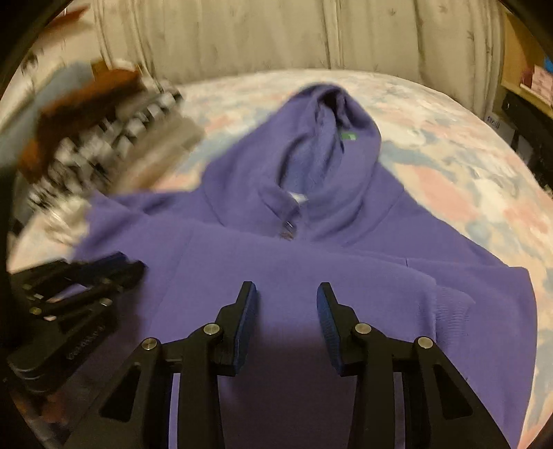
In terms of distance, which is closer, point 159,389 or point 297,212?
point 159,389

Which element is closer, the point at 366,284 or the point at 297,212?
the point at 366,284

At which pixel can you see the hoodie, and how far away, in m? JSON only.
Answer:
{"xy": [311, 259], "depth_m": 0.159}

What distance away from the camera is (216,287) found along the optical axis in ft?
0.50

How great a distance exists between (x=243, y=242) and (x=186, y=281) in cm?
5.7

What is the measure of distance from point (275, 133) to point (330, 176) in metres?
0.11

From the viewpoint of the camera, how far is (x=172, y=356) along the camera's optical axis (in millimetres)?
65

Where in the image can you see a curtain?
(241,37)

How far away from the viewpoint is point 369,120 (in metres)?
0.31

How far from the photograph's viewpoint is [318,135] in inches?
10.36

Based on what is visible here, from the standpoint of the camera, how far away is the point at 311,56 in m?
0.83

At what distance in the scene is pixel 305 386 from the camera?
4.20 inches

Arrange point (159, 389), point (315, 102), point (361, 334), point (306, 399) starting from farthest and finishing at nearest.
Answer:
point (315, 102) → point (306, 399) → point (361, 334) → point (159, 389)

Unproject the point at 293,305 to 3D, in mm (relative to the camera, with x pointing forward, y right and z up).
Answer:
(140, 10, -47)

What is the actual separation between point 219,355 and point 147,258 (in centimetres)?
14.9

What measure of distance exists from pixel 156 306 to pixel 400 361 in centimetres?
17.0

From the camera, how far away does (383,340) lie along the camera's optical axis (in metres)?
0.07

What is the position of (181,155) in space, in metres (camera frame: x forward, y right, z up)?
(0.334, -0.174, 0.146)

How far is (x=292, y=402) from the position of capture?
101 mm
